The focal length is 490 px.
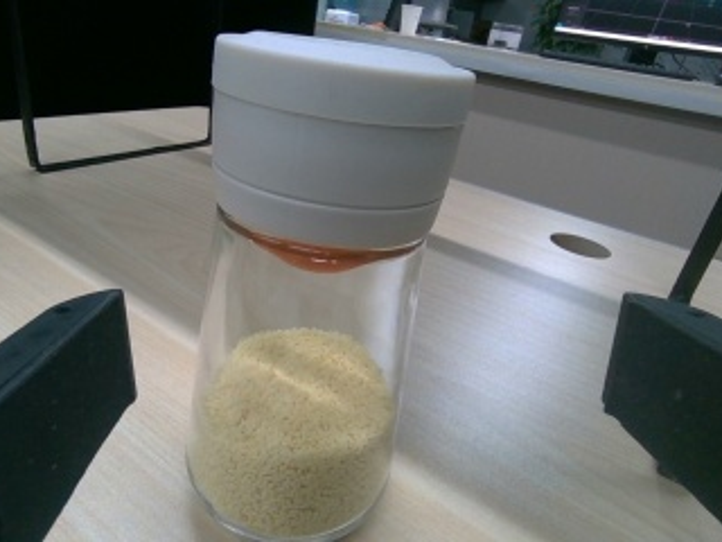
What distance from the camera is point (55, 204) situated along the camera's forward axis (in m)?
0.346

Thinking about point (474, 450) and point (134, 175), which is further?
point (134, 175)

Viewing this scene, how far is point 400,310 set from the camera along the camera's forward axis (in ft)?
0.431

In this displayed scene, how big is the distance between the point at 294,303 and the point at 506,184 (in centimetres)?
168.7

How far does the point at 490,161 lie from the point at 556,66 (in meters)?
0.347

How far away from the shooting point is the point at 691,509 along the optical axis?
0.680 feet

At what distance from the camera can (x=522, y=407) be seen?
0.243 m

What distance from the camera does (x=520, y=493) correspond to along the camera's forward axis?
19.6cm

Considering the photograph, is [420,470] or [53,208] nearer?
[420,470]

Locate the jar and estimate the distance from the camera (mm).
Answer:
(323, 294), 116 mm

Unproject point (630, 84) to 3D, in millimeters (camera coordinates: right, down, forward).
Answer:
(729, -507, 1387)

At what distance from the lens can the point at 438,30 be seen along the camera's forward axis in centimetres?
253.3

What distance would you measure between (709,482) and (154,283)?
0.875 ft

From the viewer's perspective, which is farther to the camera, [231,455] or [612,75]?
[612,75]

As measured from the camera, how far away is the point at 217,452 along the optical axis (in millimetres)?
138

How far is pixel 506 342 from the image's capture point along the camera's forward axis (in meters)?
0.292

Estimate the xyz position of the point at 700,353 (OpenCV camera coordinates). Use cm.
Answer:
(5.1, 1.2, 7.8)

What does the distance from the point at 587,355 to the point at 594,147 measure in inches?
55.37
